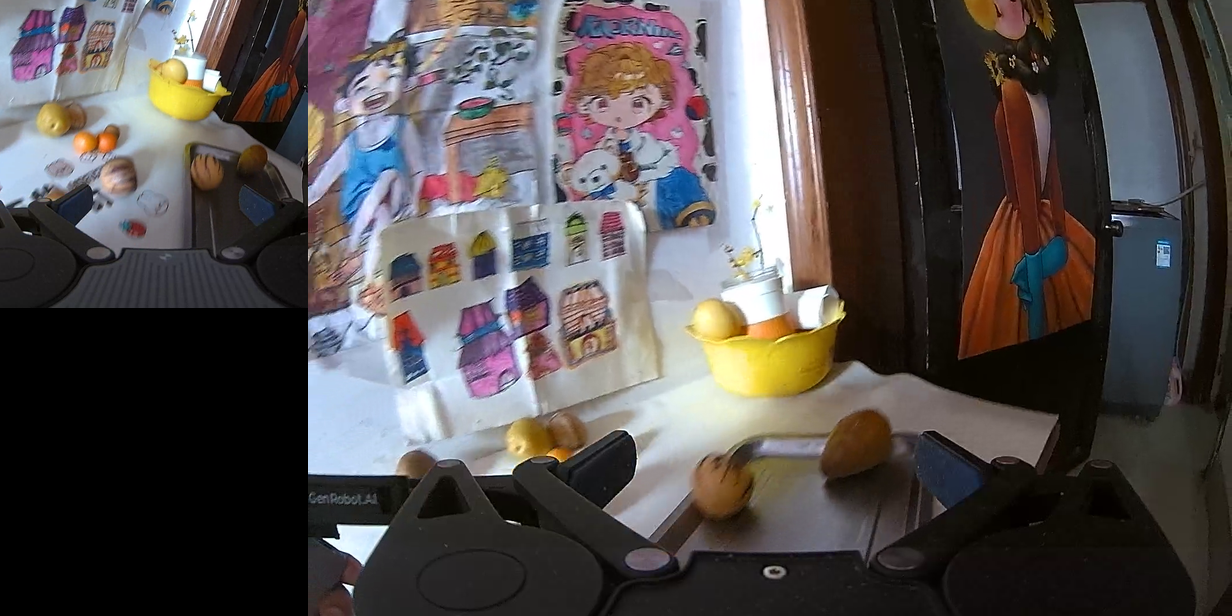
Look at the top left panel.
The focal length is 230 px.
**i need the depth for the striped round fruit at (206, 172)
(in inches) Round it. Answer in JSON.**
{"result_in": 13}

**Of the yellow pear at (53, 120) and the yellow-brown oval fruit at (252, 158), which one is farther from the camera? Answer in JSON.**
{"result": "yellow-brown oval fruit"}

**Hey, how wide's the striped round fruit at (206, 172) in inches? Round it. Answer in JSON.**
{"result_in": 2}

